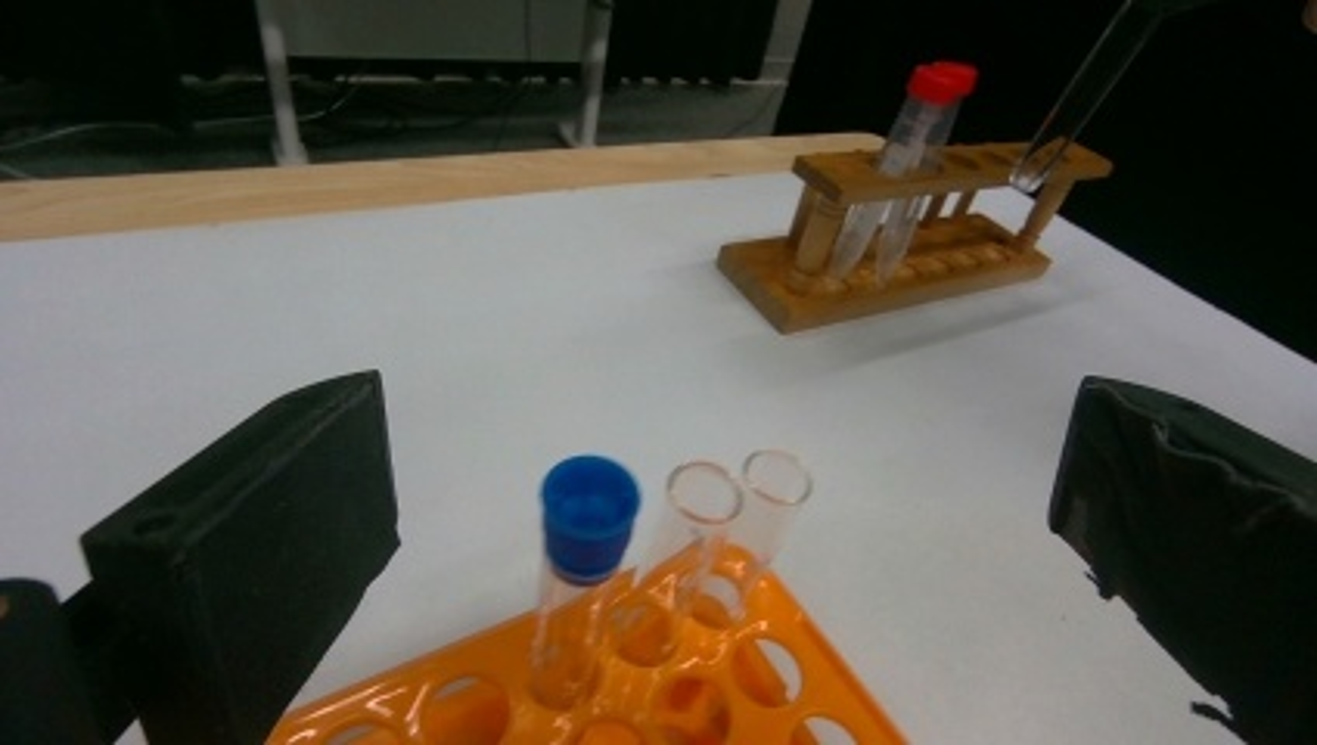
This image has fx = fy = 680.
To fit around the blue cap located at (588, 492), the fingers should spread 1.4 centimetres.
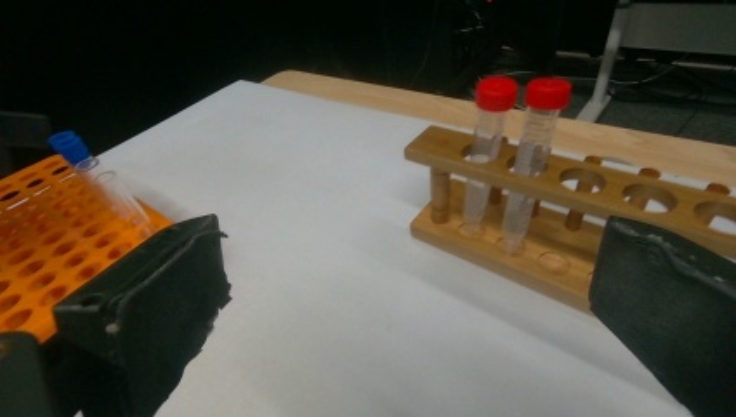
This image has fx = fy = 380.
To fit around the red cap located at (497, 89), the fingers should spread 2.0 centimetres.
